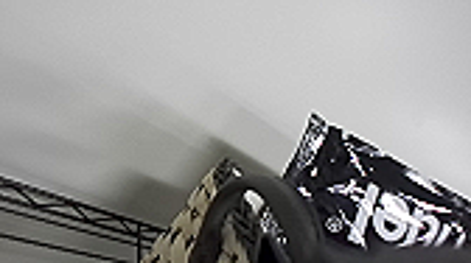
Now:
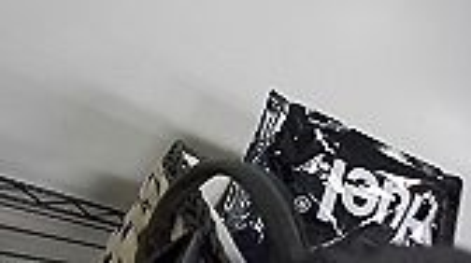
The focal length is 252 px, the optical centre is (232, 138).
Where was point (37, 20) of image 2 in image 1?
out of view
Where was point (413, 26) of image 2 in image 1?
[424, 19]
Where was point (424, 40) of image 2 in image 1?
[435, 36]
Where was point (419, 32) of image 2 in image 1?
[429, 26]
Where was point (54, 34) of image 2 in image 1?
out of view
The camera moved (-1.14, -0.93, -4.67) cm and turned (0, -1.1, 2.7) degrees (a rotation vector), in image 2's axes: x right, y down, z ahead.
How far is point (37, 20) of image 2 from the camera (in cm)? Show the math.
Match in image 1: out of view, so can't triangulate
Estimated depth ≈ 29.2 cm
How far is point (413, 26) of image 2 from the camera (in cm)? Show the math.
Match in image 1: (424, 19)
Lens distortion: small
Without the rotation = (424, 19) rotated by (0, 1.1, -2.7) degrees = (426, 8)
Shift in y = 8 − 26 = -18 px
Pixels from centre = 8 − 138 = -130 px
Depth = (focal length × move down − pixels from centre × move ahead) ÷ shift = (252 × (-0.93) − (-130) × (-4.67)) ÷ (-18) = (-234.36 − 607.1) ÷ (-18) = -841.46 ÷ (-18) = 46.7 cm
